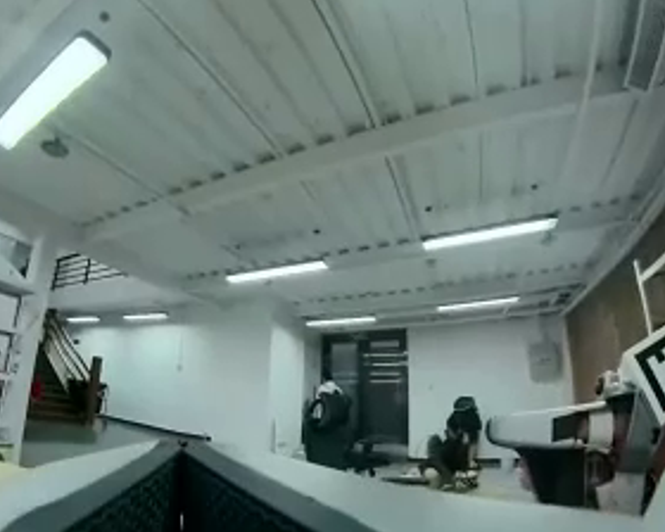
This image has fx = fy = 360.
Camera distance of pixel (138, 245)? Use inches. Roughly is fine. Around 162 in.
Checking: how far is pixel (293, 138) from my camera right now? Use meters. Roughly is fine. Estimated at 2.67 m.
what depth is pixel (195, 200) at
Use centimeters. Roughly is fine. Maybe 301 cm.
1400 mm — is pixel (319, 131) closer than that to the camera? No.
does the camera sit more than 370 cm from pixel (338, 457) No.
